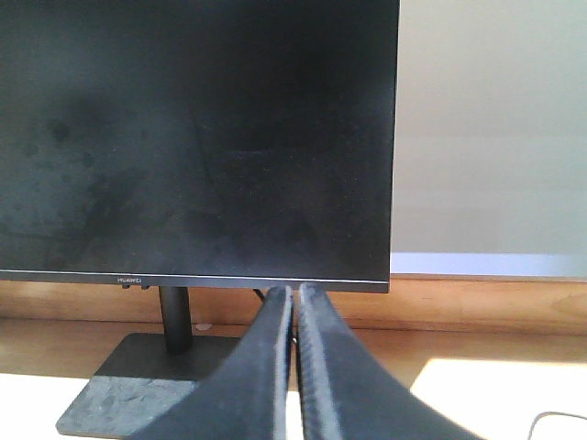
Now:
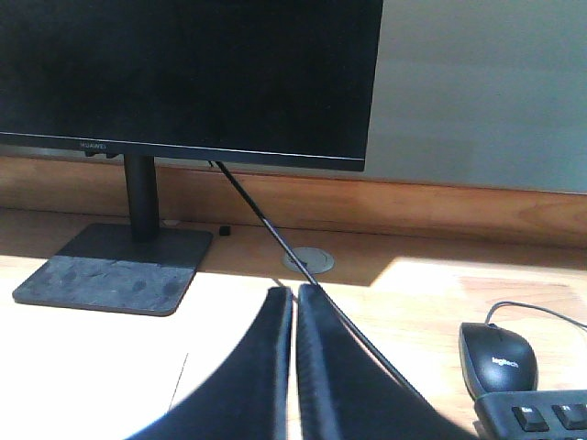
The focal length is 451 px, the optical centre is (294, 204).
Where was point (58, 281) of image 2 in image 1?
[97, 408]
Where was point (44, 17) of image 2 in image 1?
[84, 170]
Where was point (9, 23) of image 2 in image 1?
[52, 175]
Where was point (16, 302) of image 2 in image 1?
[61, 433]
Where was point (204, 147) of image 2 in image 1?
[233, 276]
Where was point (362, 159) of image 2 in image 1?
[387, 281]
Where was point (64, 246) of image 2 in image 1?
[102, 364]
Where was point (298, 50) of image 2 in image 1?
[317, 187]
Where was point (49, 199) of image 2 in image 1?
[88, 310]
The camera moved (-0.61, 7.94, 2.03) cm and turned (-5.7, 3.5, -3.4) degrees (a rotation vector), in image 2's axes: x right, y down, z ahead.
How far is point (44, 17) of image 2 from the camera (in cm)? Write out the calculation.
In image 1: (84, 170)
Lens distortion: small
Without the rotation = (84, 170) rotated by (5.7, -3.5, 3.4) degrees = (50, 109)
Shift in y = 109 - 17 = 92 px
Pixels from centre = 109 - 204 = -95 px
Depth = (focal length * move down - pixels from centre * move ahead) / shift = (451 * 7.94 - (-95) * 2.03) / 92 = (3580.94 - (-192.85)) / 92 = 3773.79 / 92 = 41.0 cm
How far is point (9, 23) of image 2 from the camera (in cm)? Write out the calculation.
In image 1: (52, 175)
Lens distortion: small
Without the rotation = (52, 175) rotated by (5.7, -3.5, 3.4) degrees = (15, 112)
Shift in y = 112 - 23 = 89 px
Pixels from centre = 112 - 204 = -92 px
Depth = (focal length * move down - pixels from centre * move ahead) / shift = (451 * 7.94 - (-92) * 2.03) / 89 = (3580.94 - (-186.76)) / 89 = 3767.7 / 89 = 42.3 cm
